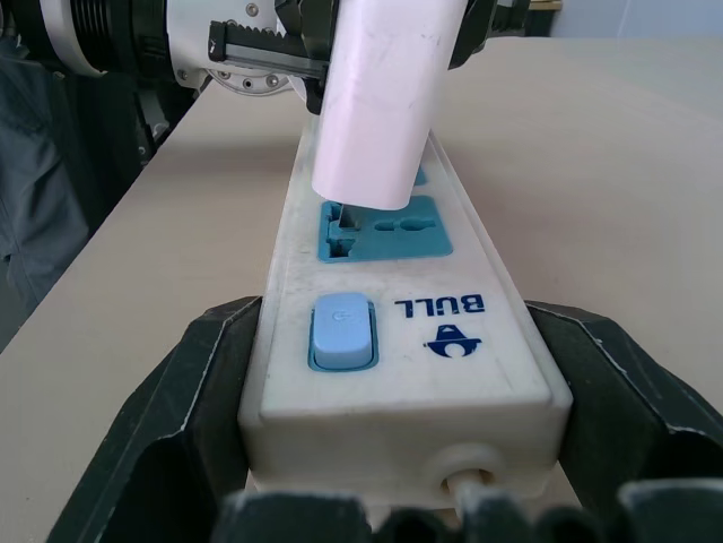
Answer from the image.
**Question:** Could you work out the distance between the surface at (435, 491) and the white charger at pixel (380, 102), in inches? Just the number.
**Answer:** 2.9

**Question:** Report the depth value at the white charger at pixel (380, 102). Answer in inches. Just the number.
**Answer:** 3.3

**Question:** How far does the surface at (488, 306) lie from the point of view of this shot, in inches? Just the number.
**Answer:** 3.5

**Question:** The surface at (435, 491) — depth, in inches? Just the number.
**Answer:** 3.1

**Question:** Quick one: depth of the surface at (162, 58), in inches? Just the number.
**Answer:** 8.8

